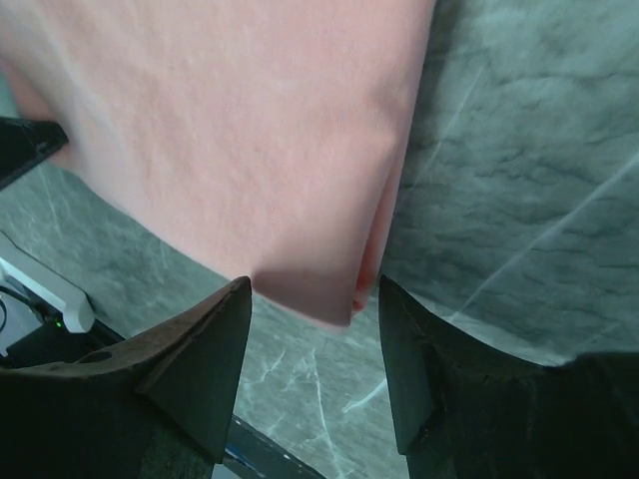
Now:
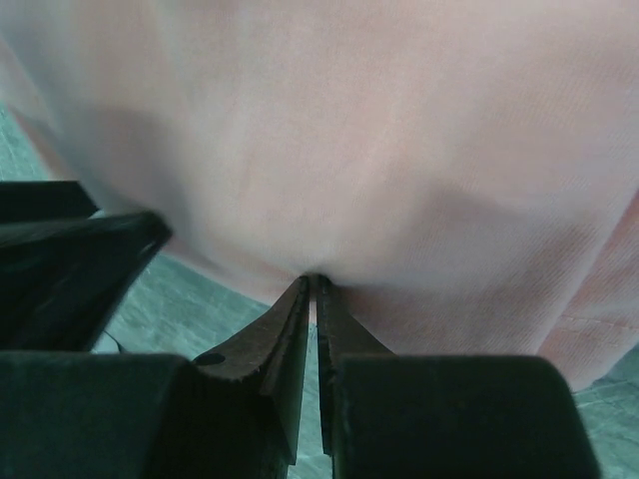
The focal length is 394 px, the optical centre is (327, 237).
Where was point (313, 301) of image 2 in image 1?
on the gripper
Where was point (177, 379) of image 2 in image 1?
on the gripper
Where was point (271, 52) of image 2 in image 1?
out of view
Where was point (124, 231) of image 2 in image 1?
moved
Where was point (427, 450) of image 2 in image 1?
on the gripper
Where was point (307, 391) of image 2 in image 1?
on the gripper
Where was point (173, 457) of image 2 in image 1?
on the gripper
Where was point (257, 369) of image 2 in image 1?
on the gripper
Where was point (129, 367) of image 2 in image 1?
on the gripper
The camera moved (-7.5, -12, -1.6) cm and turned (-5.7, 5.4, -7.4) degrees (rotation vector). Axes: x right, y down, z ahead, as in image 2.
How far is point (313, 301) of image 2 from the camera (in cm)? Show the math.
In image 1: it moves with the camera, so can't triangulate
Depth by eye ≈ 11.5 cm
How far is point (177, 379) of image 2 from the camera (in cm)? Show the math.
In image 1: it moves with the camera, so can't triangulate
Depth by eye ≈ 3.3 cm
